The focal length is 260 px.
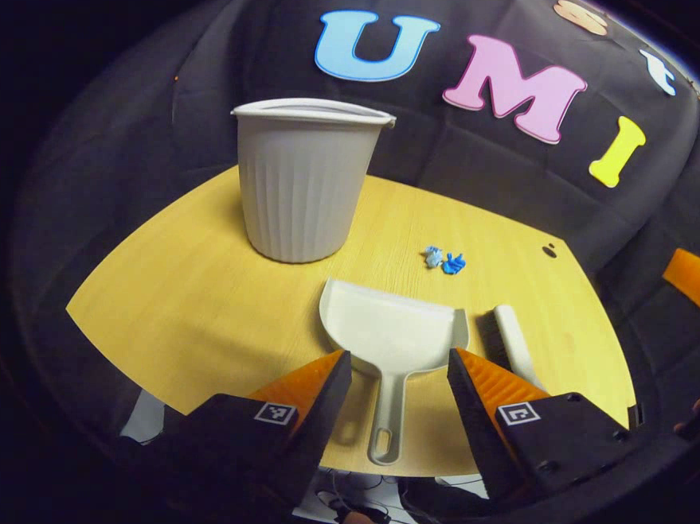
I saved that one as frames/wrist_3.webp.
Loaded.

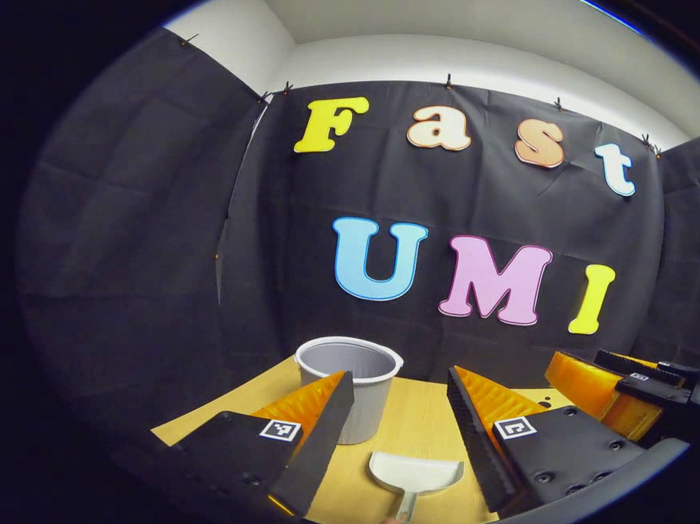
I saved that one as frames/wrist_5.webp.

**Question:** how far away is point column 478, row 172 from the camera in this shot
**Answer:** I'd estimate 71.4 centimetres.

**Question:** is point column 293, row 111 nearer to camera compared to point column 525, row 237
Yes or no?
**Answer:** No

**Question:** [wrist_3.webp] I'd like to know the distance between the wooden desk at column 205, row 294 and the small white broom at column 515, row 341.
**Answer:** Straight line: 43.8 centimetres.

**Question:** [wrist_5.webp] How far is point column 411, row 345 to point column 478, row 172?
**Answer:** About 69.1 centimetres.

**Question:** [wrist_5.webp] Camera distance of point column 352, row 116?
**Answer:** 88.1 centimetres or so.

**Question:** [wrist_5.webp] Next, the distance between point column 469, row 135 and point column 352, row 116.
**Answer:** Roughly 47.0 centimetres in a straight line.

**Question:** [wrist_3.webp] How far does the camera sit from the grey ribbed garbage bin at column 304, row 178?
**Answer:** Around 29.3 centimetres.

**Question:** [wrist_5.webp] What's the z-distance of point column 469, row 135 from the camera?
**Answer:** Close to 73.1 centimetres.

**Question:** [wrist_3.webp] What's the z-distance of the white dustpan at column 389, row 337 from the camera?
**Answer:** It's about 31.0 centimetres away.

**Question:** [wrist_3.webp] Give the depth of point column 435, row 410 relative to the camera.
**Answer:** Estimated at 23.4 centimetres.

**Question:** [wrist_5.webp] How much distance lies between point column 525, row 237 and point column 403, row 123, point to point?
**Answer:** My estimate is 64.2 centimetres.

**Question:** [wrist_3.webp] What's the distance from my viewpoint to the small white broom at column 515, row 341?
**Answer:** Roughly 26.7 centimetres from the viewpoint.

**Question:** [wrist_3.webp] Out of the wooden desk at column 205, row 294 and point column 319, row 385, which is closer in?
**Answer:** Going with point column 319, row 385.

